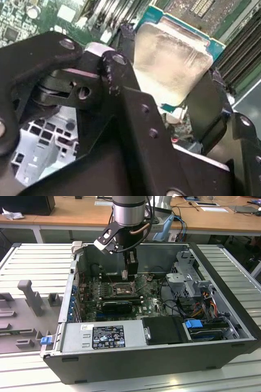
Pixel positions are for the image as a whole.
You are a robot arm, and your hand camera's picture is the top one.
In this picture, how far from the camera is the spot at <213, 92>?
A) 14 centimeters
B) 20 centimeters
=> A
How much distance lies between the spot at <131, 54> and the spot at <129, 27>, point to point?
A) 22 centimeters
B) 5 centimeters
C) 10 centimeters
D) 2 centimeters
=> D
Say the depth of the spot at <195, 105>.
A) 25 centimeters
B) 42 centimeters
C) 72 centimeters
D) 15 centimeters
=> D
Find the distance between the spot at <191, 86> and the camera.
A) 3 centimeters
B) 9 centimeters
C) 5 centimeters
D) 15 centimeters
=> D
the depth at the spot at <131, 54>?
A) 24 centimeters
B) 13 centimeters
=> B
